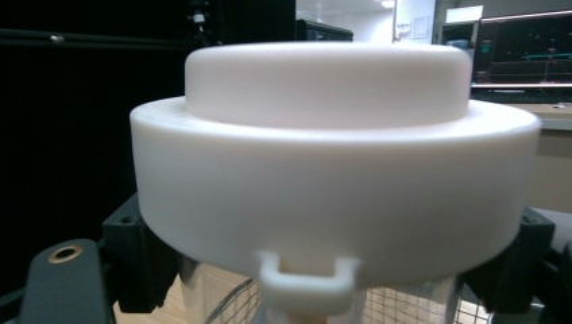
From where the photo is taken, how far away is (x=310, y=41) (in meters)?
1.333

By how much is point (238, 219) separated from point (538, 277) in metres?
0.074

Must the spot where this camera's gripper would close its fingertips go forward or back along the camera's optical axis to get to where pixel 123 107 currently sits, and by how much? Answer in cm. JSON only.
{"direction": "forward", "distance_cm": 93.9}

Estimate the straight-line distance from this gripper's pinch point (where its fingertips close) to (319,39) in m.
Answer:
1.430

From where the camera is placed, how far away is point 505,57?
58.07 inches

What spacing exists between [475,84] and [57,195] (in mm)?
1939

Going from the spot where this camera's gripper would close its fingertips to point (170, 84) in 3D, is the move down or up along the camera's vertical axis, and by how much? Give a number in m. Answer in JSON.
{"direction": "up", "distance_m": 0.332}

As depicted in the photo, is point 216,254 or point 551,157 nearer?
point 216,254

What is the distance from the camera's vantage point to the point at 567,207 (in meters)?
1.201

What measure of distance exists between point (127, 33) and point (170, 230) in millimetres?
1195

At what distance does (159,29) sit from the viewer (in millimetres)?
1132

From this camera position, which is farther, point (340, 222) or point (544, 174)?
point (544, 174)

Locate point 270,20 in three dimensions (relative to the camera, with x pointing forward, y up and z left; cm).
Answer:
(122.0, 59.3, 5.9)

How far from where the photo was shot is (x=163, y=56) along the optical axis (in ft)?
3.766

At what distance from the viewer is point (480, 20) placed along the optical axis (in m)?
1.485

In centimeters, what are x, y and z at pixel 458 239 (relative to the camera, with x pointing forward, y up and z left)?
(5.1, -1.4, -3.1)

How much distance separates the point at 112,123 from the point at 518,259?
3.854 feet

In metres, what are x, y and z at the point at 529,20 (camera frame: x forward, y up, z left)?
(1.398, 0.682, -1.176)

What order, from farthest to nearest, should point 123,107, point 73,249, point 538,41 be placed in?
point 538,41, point 123,107, point 73,249

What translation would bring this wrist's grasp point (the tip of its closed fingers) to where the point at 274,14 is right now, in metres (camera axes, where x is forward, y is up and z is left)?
(1.089, 0.620, 0.051)

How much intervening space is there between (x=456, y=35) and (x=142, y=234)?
4748 millimetres

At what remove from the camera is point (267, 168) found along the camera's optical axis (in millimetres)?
46

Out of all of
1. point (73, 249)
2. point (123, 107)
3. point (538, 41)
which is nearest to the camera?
point (73, 249)

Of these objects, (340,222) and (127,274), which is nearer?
(340,222)

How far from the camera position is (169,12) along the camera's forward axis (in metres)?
1.170

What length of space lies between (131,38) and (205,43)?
31.8cm

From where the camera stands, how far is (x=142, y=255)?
72 millimetres
